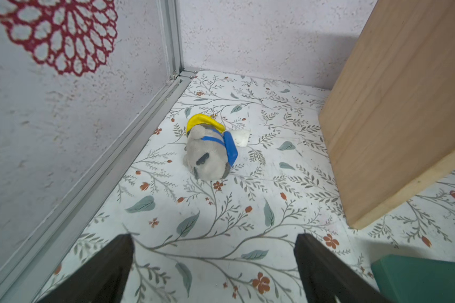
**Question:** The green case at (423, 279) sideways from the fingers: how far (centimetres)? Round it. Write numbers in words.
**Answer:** right by nineteen centimetres

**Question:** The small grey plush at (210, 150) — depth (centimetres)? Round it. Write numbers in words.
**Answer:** twenty-three centimetres

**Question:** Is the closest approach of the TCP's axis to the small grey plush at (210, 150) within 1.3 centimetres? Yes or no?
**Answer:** no

